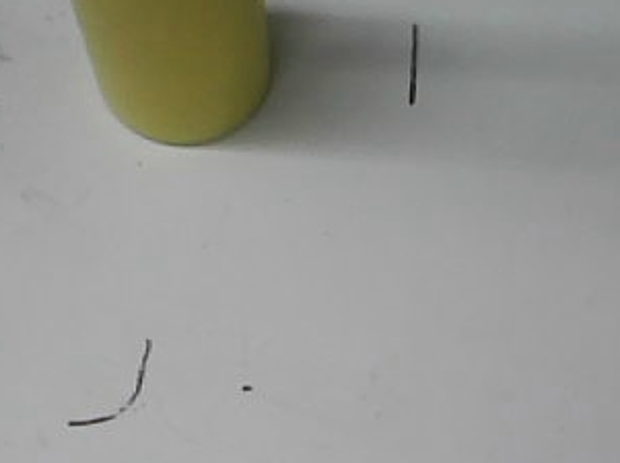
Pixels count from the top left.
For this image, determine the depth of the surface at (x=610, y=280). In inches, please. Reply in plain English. The z-distance from the camera to the surface at (x=610, y=280) is 13.8 inches.
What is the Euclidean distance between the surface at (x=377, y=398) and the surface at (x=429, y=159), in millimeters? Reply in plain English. Measured in 3D, the distance from the surface at (x=377, y=398) to the surface at (x=429, y=159) is 96 millimeters.
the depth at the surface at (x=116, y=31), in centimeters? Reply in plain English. The surface at (x=116, y=31) sits 32.6 centimeters from the camera.
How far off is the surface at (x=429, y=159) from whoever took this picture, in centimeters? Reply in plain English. The camera is separated from the surface at (x=429, y=159) by 37.6 centimeters.
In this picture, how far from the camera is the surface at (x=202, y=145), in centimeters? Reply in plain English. The estimated depth of the surface at (x=202, y=145) from the camera is 37.8 centimeters.
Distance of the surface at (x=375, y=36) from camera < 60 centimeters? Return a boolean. true
